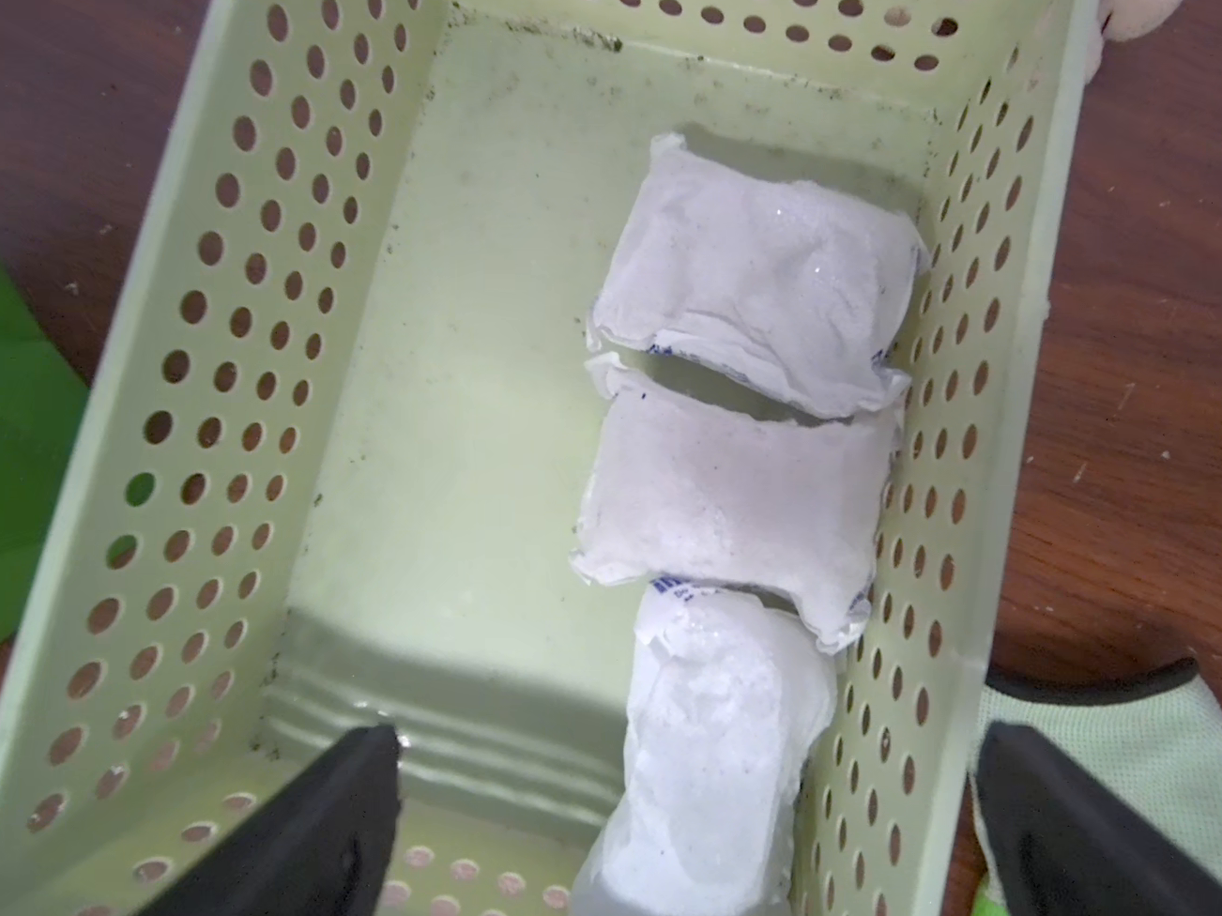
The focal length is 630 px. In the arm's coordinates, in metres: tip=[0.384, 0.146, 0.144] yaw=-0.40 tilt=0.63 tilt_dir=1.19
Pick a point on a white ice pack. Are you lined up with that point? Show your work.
White ice pack: at (763, 275)
Spot straight below the gripper: (665, 646)
Error right in the image ≈ 0.030 m
Error up in the image ≈ 0.104 m
Image right, in the arm's axes = (cos(yaw), sin(yaw)) = (cos(-0.40), sin(-0.40)) = (0.921, -0.389)
Image up, in the arm's axes = (-sin(yaw), cos(yaw)) = (0.389, 0.921)
Move = error right × image right + error up × image up = 0.030 × (0.921, -0.389) + 0.104 × (0.389, 0.921) = (0.068, 0.084) m
Target = tip + move = (0.384, 0.146) + (0.068, 0.084) = (0.452, 0.230) m
Distance to move = √(0.068² + 0.084²) = 0.108 m
Lined up (within 0.02 m)? 0.108 ≥ 0.02, so no
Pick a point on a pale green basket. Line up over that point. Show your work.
Pale green basket: at (307, 572)
Spot straight below the gripper: (665, 646)
Error right in the image ≈ -0.129 m
Error up in the image ≈ 0.015 m
Image right, in the arm's axes = (cos(yaw), sin(yaw)) = (cos(-0.40), sin(-0.40)) = (0.921, -0.389)
Image up, in the arm's axes = (-sin(yaw), cos(yaw)) = (0.389, 0.921)
Move = error right × image right + error up × image up = -0.129 × (0.921, -0.389) + 0.015 × (0.389, 0.921) = (-0.113, 0.064) m
Target = tip + move = (0.384, 0.146) + (-0.113, 0.064) = (0.271, 0.210) m
Distance to move = √((-0.113)² + 0.064²) = 0.130 m
Already lined up (within 0.02 m)? 0.130 ≥ 0.02, so no
